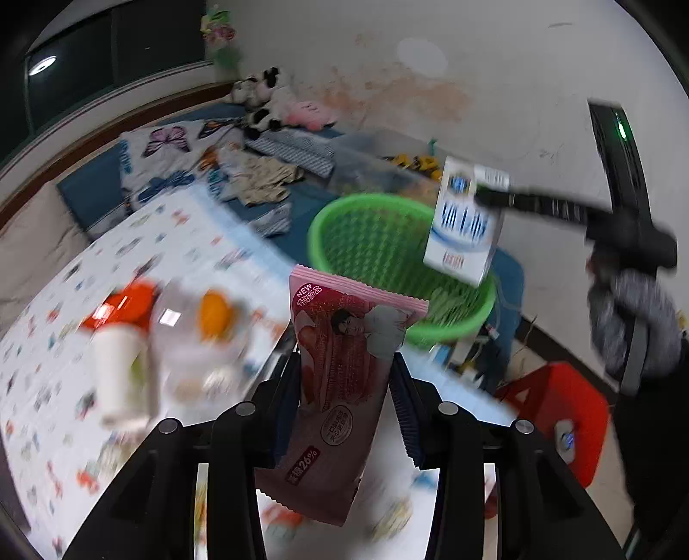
Could you estimate how much farther the carton at <465, 228> is from the camera than the pink snack wrapper at <340, 371>?
A) 40 mm
B) 68 mm
C) 117 mm
Answer:
C
Estimate how far the surface at <516, 167> lies from the carton at <465, 228> in the physical scene.
A) 732 mm
B) 5865 mm
C) 2931 mm
D) 1465 mm
Answer:
A
Camera-to-basket at <366, 241> range?
A) 478 mm
B) 258 mm
C) 1639 mm
D) 886 mm
Answer:
A
